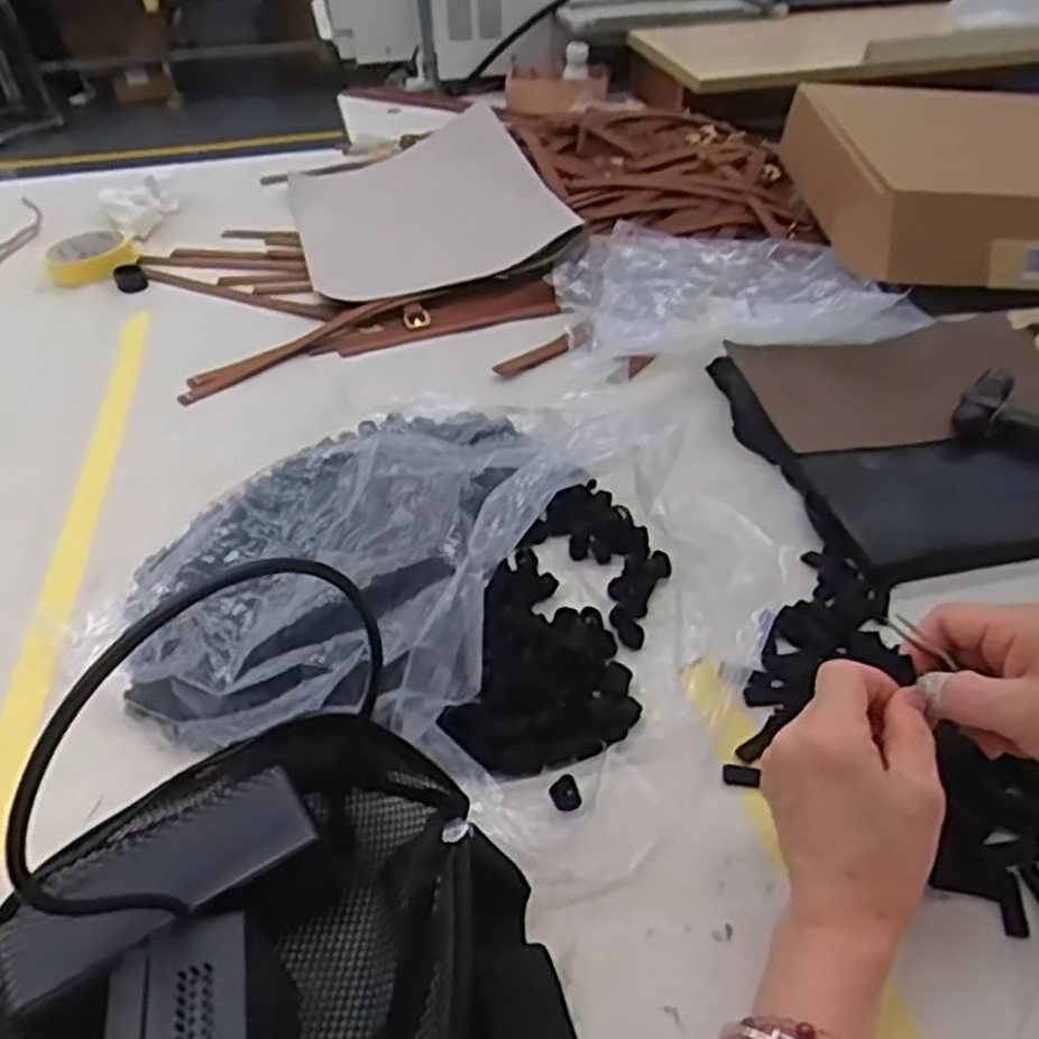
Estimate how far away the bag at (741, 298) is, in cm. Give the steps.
Opposite edges: (574, 314), (903, 293)
Actual size: about 31.1 cm
Size in pixels = sqrt((903 - 574)^2 + (314 - 293)^2) = 330 px
Focal length: about 870 px
Distance = focal length * actual size / size in pixels = 870 * 31.1 / 330 = 82.0 cm
